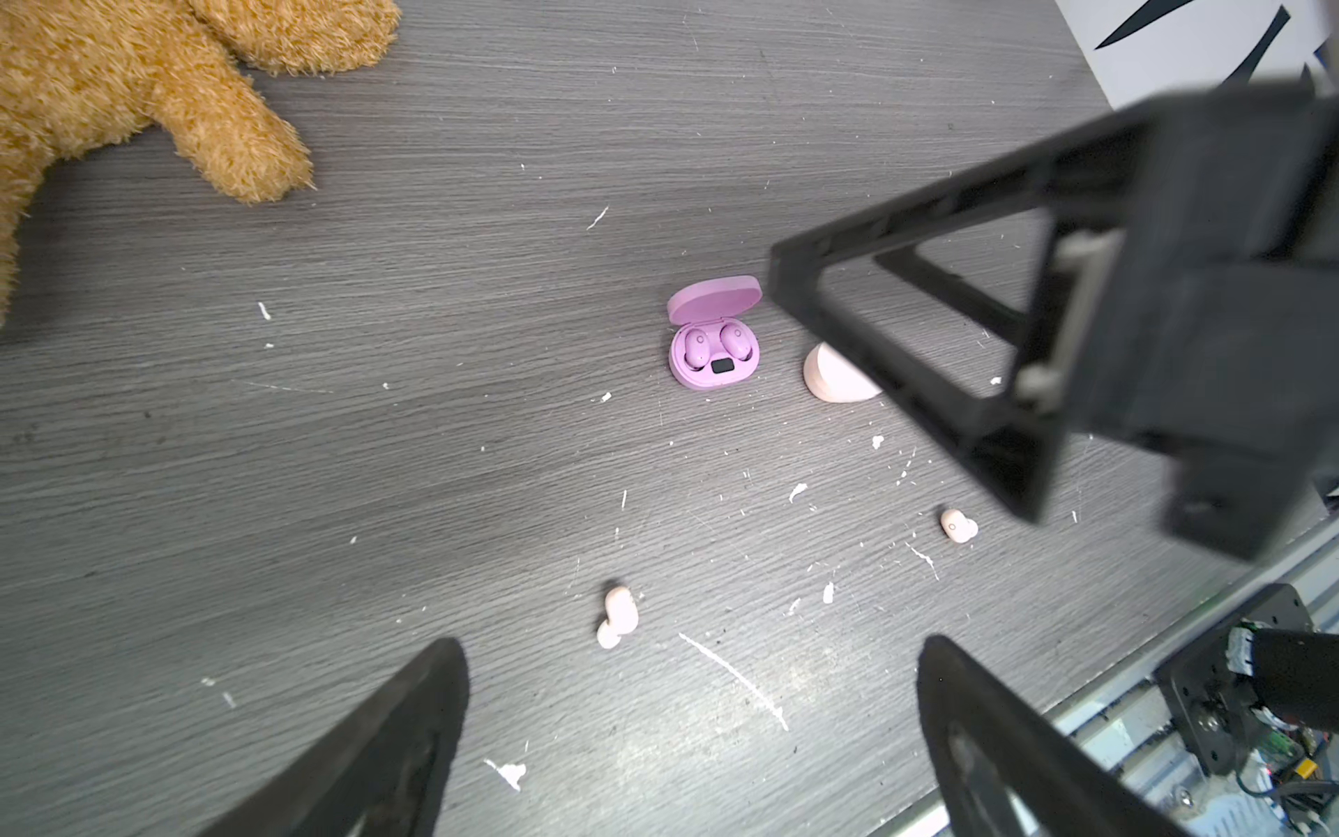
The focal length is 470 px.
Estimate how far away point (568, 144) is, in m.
0.325
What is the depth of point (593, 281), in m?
0.302
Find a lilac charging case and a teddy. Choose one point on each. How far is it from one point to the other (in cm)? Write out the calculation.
Lilac charging case: pixel (708, 303), depth ≈ 27.5 cm
Teddy: pixel (160, 54), depth ≈ 21.7 cm
Offset in the image plane ≈ 27.6 cm
Depth offset = 27.5 - 21.7 = 5.8 cm
Total distance = sqrt(offset in the image plane^2 + depth offset^2) = sqrt(27.6^2 + 5.8^2) = 28.2 cm
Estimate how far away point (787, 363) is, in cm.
32.9
